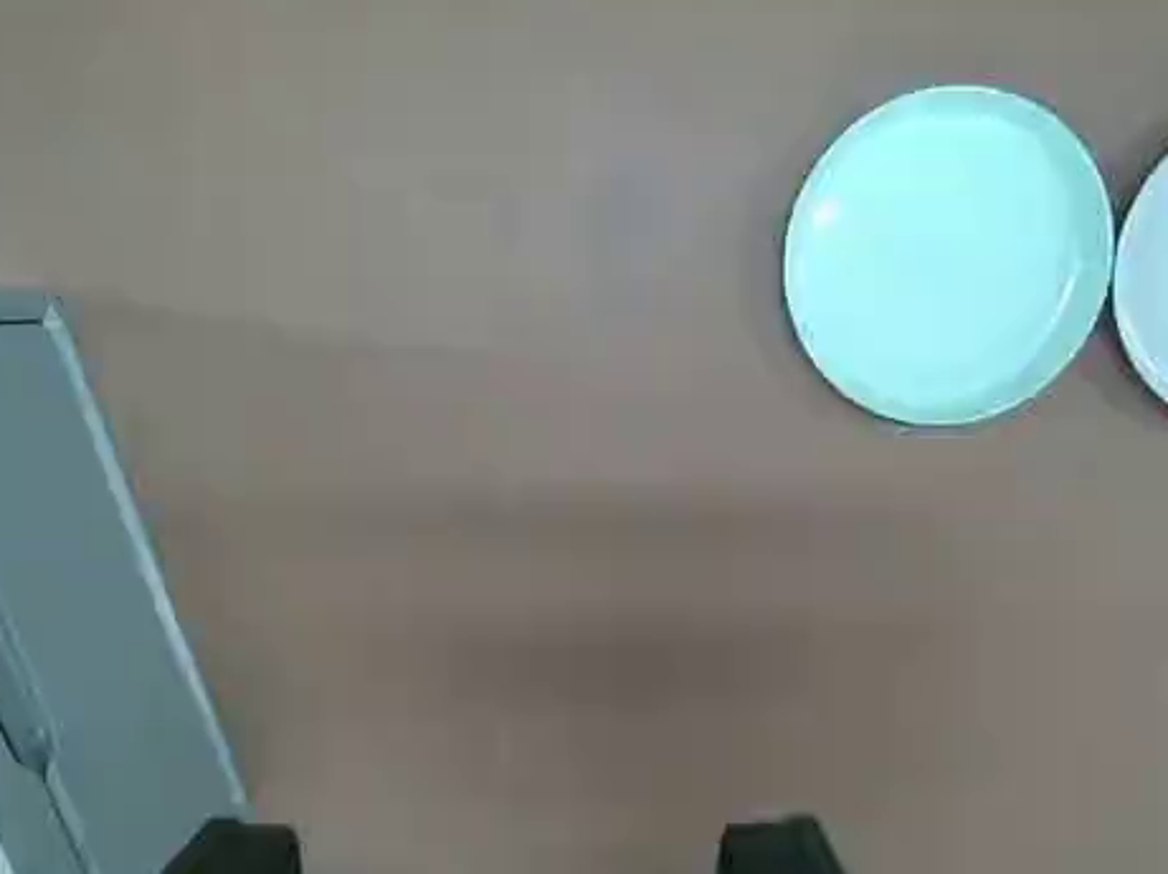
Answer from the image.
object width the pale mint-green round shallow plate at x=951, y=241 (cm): 18
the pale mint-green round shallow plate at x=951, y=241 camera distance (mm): 560
